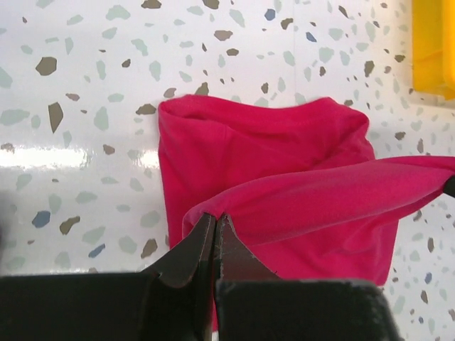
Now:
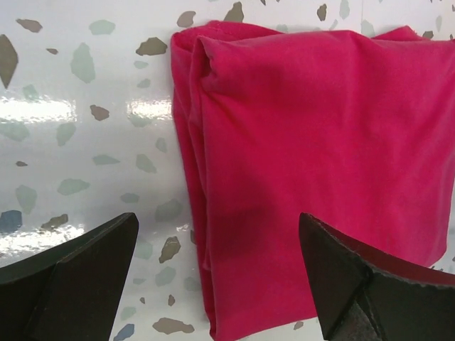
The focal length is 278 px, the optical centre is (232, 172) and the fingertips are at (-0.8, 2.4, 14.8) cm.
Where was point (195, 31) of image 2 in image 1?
[175, 101]
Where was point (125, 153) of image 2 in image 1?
[123, 177]
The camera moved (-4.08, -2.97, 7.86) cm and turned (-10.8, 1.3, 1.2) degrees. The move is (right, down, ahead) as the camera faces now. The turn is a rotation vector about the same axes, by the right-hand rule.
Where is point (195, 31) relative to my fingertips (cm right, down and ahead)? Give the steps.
In image 1: (175, 101)
Lens distortion: small
Corrected for the turn = (175, 101) rotated by (10.8, -1.3, -1.2) degrees = (162, 42)
Parallax in x = 162 − 195 = -33 px
Pixels from centre = 162 − 232 = -70 px
Depth = (focal length × move right − pixels from centre × move ahead) ÷ parallax = (278 × (-4.08) − (-70) × 7.86) ÷ (-33) = (-1134.24 − (-550.2)) ÷ (-33) = -584.04 ÷ (-33) = 17.7 cm
Right of the camera = (x − centre x) × depth ÷ focal length = (195 − 232) × 17.7 ÷ 278 = -2.4 cm
Down from the camera = (y − centre y) × depth ÷ focal length = (31 − 172) × 17.7 ÷ 278 = -9.0 cm
Offset = (right, down, depth) − fingertips = (-2.4, -9.0, 17.7) − (-0.8, 2.4, 14.8) = (-1.6, -11.4, 2.9) cm
Is that point where the fingertips would close? no
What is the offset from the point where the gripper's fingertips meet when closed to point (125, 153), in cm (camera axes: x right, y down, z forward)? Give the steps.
In image 1: (123, 177)
Lens distortion: small
Corrected for the turn = (123, 177) rotated by (10.8, -1.3, -1.2) degrees = (114, 126)
Parallax in y = 126 − 153 = -27 px
Pixels from centre = 126 − 172 = -46 px
Depth = (focal length × move down − pixels from centre × move ahead) ÷ parallax = (278 × (-2.97) − (-46) × 7.86) ÷ (-27) = (-825.66 − (-361.56)) ÷ (-27) = -464.1 ÷ (-27) = 17.2 cm
Right of the camera = (x − centre x) × depth ÷ focal length = (125 − 232) × 17.2 ÷ 278 = -6.6 cm
Down from the camera = (y − centre y) × depth ÷ focal length = (153 − 172) × 17.2 ÷ 278 = -1.2 cm
Offset = (right, down, depth) − fingertips = (-6.6, -1.2, 17.2) − (-0.8, 2.4, 14.8) = (-5.8, -3.6, 2.4) cm
Is that point where the fingertips would close? no
